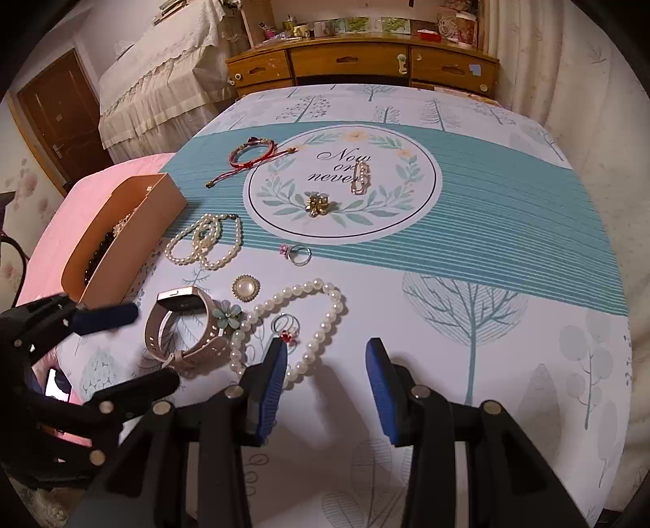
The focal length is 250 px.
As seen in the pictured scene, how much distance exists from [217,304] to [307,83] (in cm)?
111.2

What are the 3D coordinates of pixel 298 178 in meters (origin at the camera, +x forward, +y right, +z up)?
(0.235, -0.028, 0.102)

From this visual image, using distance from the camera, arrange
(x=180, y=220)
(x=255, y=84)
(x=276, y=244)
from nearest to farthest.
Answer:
(x=276, y=244)
(x=180, y=220)
(x=255, y=84)

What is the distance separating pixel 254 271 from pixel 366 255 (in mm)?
85

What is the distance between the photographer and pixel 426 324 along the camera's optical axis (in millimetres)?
146

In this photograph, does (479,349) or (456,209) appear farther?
(456,209)

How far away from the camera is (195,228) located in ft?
0.713

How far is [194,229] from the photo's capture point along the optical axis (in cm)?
22.3

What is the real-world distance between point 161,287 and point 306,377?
15.9 cm

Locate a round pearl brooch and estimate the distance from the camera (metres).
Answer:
(246,287), 0.178 metres

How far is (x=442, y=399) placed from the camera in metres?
0.072

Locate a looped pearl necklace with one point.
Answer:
(325, 321)

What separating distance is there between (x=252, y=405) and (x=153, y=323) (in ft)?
0.497

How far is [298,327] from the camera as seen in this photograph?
15.8cm

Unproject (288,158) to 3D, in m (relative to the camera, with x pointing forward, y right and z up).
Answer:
(0.259, -0.043, 0.139)

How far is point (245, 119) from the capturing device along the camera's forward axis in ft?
1.170

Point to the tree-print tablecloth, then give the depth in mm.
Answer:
(488,345), 131 mm

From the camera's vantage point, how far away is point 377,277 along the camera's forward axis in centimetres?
16.7

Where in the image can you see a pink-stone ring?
[299,254]

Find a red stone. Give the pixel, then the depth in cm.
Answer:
[287, 327], 15.9 cm

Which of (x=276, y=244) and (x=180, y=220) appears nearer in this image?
(x=276, y=244)

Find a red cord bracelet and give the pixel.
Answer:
(252,156)

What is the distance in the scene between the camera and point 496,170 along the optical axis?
0.690 feet
